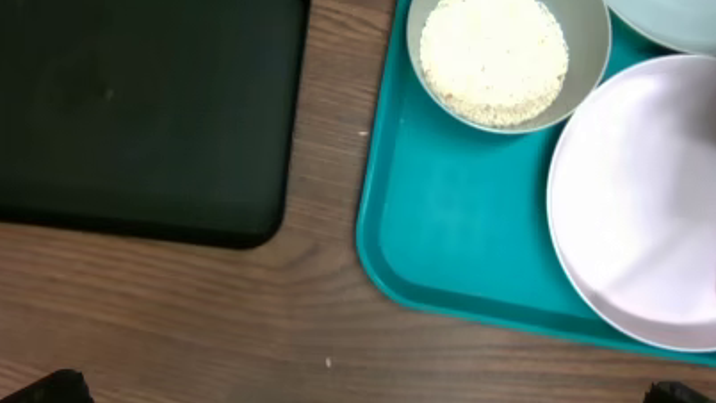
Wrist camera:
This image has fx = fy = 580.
- the spot at [262, 134] range from camera: 385 millimetres
- the spot at [695, 40] depth estimate: 378 millimetres
- depth of the spot at [209, 309]: 381 millimetres
